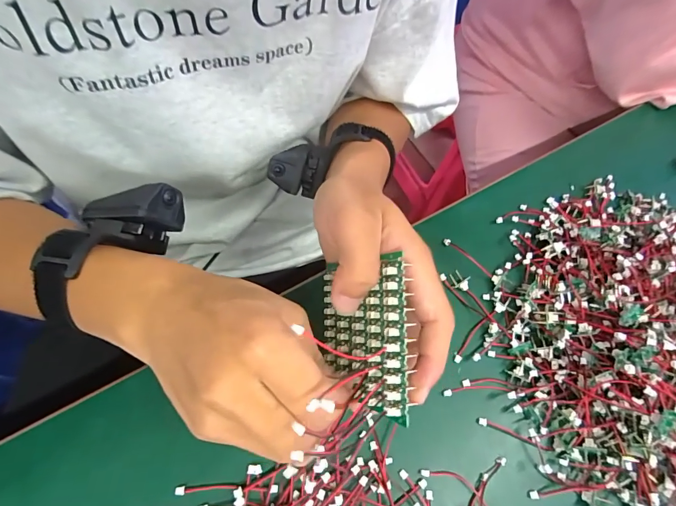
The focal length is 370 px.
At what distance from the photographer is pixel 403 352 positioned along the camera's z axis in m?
0.18

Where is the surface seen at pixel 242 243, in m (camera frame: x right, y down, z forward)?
(-0.105, -0.010, 0.409)

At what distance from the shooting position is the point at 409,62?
0.31m

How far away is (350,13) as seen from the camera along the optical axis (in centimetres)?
23.9

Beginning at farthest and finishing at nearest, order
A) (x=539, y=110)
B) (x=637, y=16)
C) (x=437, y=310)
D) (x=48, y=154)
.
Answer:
1. (x=539, y=110)
2. (x=637, y=16)
3. (x=48, y=154)
4. (x=437, y=310)

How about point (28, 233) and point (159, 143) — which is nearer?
point (159, 143)

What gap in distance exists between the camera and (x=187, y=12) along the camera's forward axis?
0.685 feet

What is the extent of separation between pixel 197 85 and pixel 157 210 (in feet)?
0.28

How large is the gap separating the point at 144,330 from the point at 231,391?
0.07m

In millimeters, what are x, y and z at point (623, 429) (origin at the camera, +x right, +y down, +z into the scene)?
(181, 112, 236)

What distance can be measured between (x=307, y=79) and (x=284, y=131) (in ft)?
0.15

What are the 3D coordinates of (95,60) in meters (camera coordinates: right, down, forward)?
(-0.136, -0.108, 0.208)

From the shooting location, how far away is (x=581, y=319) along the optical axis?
0.26 metres

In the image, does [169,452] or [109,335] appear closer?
[109,335]

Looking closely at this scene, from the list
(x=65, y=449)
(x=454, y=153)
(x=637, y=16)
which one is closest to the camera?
(x=65, y=449)

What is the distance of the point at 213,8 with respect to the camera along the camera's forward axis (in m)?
0.21

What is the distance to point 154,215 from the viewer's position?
0.778 feet

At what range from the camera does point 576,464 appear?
0.24 metres

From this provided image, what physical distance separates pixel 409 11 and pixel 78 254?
10.91 inches

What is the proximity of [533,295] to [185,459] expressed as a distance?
0.26m

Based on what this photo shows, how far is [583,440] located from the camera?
0.805 feet

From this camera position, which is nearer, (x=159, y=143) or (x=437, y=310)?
(x=437, y=310)

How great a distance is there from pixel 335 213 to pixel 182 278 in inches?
3.48
